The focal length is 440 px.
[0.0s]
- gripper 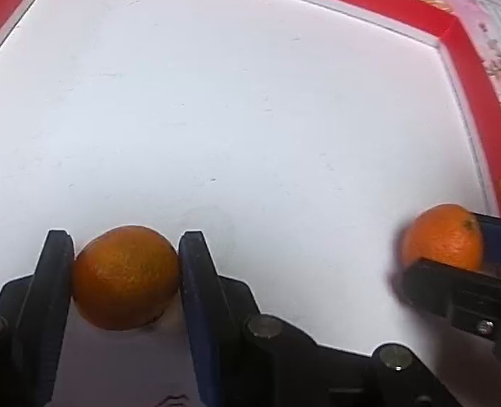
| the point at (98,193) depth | 14.9 centimetres |
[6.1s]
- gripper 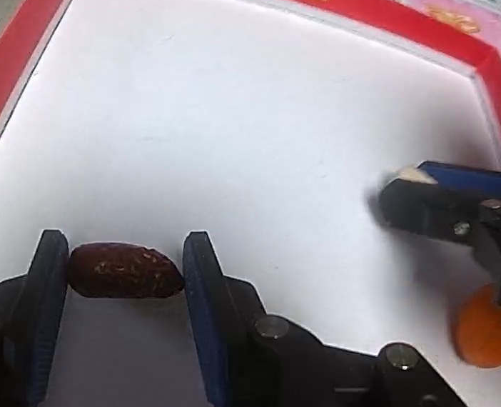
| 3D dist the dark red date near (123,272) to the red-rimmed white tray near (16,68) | 9.6 centimetres |
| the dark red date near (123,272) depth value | 11.7 centimetres |
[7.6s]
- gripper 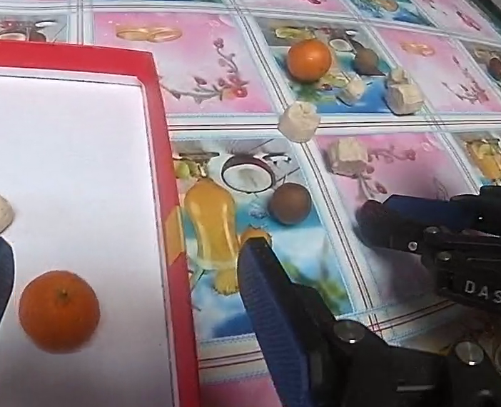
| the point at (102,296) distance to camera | 19.2 centimetres |
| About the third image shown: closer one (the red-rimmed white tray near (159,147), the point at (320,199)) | the red-rimmed white tray near (159,147) |
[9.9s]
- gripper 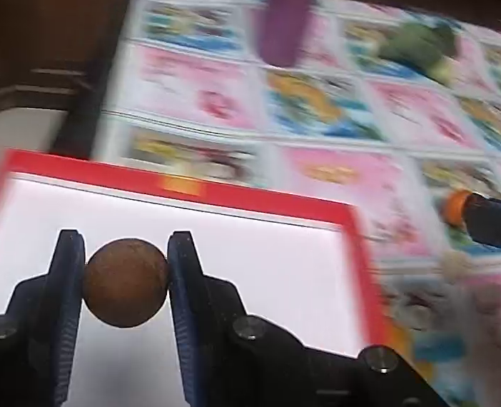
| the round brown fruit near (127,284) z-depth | 10.9 centimetres |
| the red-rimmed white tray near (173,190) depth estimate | 31.0 centimetres |
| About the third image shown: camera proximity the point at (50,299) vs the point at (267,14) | the point at (50,299) |
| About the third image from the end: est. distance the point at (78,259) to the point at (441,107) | 20.9 centimetres |
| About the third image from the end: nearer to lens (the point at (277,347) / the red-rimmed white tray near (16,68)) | the point at (277,347) |
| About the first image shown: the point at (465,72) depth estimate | 24.6 centimetres |
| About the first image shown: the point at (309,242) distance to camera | 16.4 centimetres |
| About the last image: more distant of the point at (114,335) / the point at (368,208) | the point at (368,208) |
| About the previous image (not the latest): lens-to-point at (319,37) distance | 39.1 centimetres |
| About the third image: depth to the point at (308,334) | 8.9 centimetres |
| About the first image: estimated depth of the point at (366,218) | 17.8 centimetres |
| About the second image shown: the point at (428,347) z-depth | 16.1 centimetres |
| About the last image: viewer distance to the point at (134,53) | 45.8 centimetres |
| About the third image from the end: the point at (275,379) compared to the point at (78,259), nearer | the point at (275,379) |
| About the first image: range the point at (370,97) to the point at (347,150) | 4.4 centimetres |
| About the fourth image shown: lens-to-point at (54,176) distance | 29.3 centimetres |
